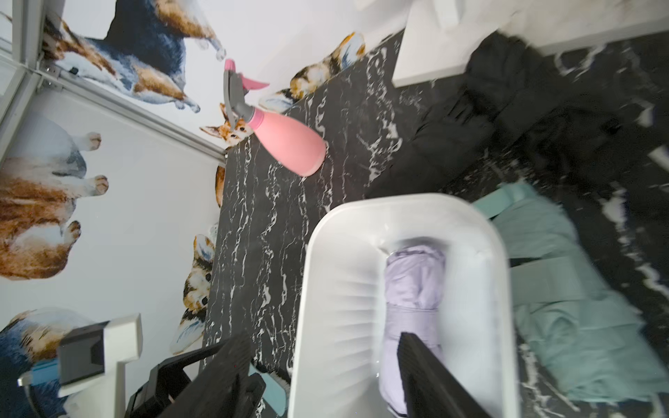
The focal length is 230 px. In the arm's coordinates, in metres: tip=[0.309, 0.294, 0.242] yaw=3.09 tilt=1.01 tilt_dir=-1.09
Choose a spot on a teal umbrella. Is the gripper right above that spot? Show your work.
Teal umbrella: at (564, 307)
Spot straight below the gripper: (447, 322)
Offset right in the image ≈ 0.086 m
Offset up in the image ≈ 0.014 m
Image right, in the arm's axes = (cos(yaw), sin(yaw)) = (cos(3.09), sin(3.09)) = (-0.999, 0.052)
Image up, in the arm's axes = (-sin(yaw), cos(yaw)) = (-0.052, -0.999)
Move = offset right × image right + offset up × image up = 0.086 × (-0.999, 0.052) + 0.014 × (-0.052, -0.999) = (-0.087, -0.010) m
Goal = tip + move = (0.309, 0.294) + (-0.087, -0.010) = (0.222, 0.284) m
Length of the move = √((-0.087)² + (-0.010)²) = 0.088 m
Lined up (within 0.02 m)? 0.088 ≥ 0.02, so no
